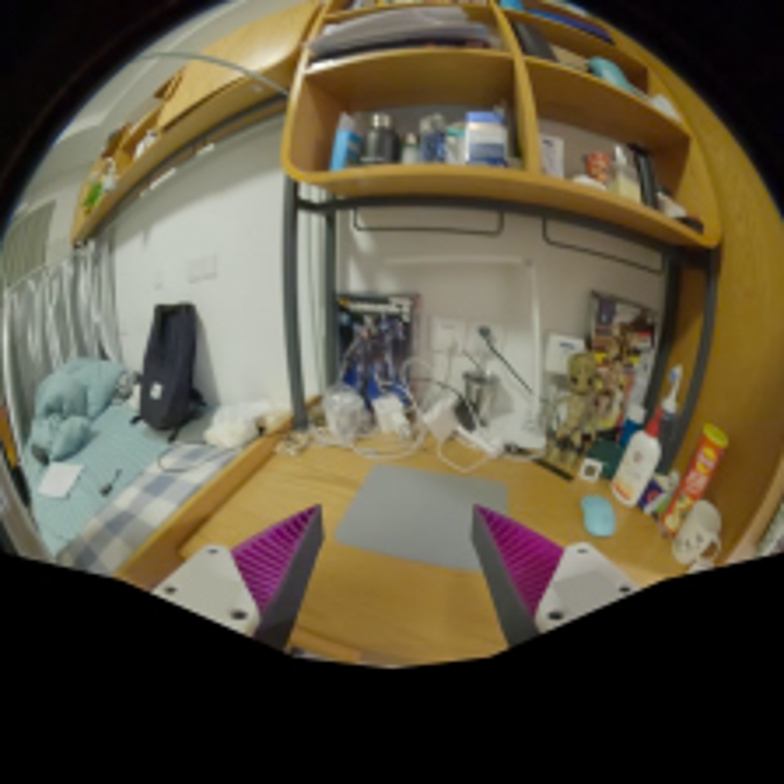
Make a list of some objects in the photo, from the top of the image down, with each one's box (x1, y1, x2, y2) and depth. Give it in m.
- black jar: [360, 112, 399, 164]; 0.395 m
- white desk lamp: [518, 259, 546, 452]; 0.662 m
- black backpack: [136, 304, 203, 438]; 0.891 m
- gold robot figurine: [546, 354, 598, 472]; 0.578 m
- clear plastic bag: [322, 385, 364, 444]; 0.663 m
- white bottle: [612, 410, 662, 508]; 0.407 m
- gray desk mat: [336, 466, 508, 570]; 0.478 m
- light blue computer mouse: [581, 497, 616, 536]; 0.414 m

